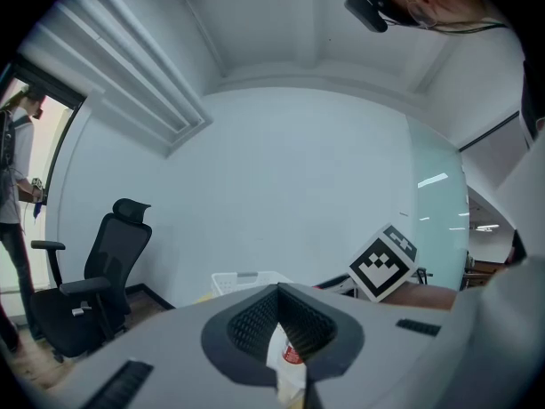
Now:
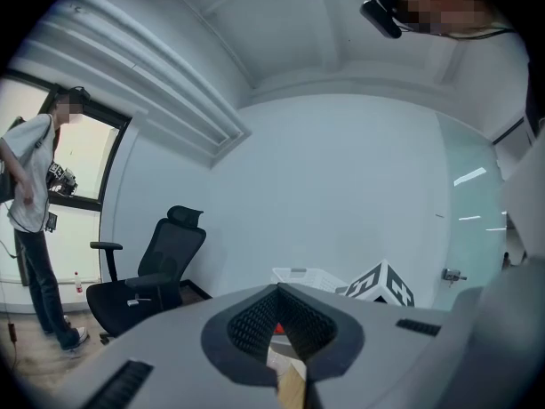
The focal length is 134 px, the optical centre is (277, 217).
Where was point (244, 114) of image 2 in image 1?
[207, 101]
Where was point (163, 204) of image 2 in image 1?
[109, 198]
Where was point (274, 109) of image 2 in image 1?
[240, 99]
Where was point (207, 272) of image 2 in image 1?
[161, 275]
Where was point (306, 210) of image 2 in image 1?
[265, 206]
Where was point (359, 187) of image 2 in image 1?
[322, 183]
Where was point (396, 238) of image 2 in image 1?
[359, 236]
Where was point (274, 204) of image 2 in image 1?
[230, 199]
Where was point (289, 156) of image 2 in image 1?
[250, 148]
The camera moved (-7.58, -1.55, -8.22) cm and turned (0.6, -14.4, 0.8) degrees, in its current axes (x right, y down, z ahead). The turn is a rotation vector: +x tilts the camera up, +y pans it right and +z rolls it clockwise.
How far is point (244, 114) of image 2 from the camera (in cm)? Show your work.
In image 1: (207, 101)
Lens distortion: too large to triangulate
Estimated depth ≈ 147.7 cm
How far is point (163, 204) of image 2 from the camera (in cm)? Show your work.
In image 1: (109, 198)
Lens distortion: too large to triangulate
Estimated depth ≈ 110.9 cm
